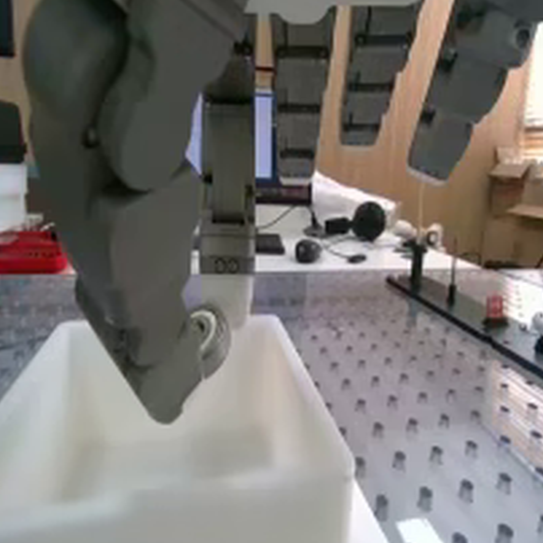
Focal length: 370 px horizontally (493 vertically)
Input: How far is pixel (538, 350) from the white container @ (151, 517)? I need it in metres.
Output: 0.352 m
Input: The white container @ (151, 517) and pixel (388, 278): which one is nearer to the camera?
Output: the white container @ (151, 517)
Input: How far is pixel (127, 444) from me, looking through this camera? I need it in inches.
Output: 7.9 in
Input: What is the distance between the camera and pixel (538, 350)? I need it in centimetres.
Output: 32.3 cm
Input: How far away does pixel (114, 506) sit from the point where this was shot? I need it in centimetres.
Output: 10.1 cm
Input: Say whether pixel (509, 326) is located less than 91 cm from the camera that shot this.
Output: yep
